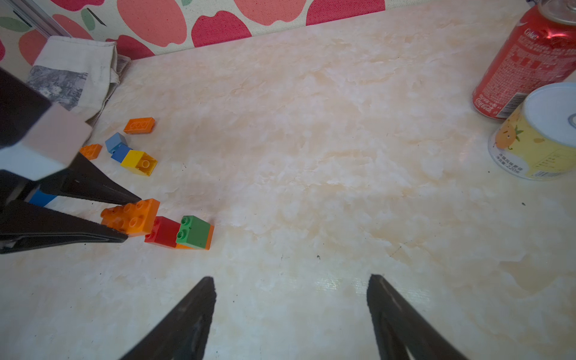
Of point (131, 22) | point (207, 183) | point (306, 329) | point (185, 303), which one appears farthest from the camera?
point (131, 22)

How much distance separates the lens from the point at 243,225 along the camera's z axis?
28.6 centimetres

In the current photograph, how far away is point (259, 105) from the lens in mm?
395

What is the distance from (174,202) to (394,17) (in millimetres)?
548

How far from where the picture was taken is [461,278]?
0.21 m

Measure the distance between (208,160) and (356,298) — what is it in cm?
29.7

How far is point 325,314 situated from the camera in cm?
21.8

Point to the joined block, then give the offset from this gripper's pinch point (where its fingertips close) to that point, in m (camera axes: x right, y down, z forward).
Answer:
(181, 232), offset (-0.135, 0.017, 0.154)

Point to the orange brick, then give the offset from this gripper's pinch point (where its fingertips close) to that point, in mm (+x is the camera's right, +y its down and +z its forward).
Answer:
[131,216], offset (-144, -14, 87)

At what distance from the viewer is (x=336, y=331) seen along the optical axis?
21.0 cm

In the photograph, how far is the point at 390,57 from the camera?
37.3 cm

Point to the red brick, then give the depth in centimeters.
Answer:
(162, 232), 24.7 centimeters

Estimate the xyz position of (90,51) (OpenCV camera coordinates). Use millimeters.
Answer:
(-535, -306, 539)

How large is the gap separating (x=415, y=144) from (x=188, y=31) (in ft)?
2.10

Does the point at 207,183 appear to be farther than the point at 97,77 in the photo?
No

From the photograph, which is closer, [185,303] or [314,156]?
[185,303]

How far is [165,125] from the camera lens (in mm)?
432

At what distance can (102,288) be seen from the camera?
292 mm

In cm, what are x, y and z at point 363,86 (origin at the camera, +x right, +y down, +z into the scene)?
(13.1, -14.4, 35.6)

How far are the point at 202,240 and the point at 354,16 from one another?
1.743ft
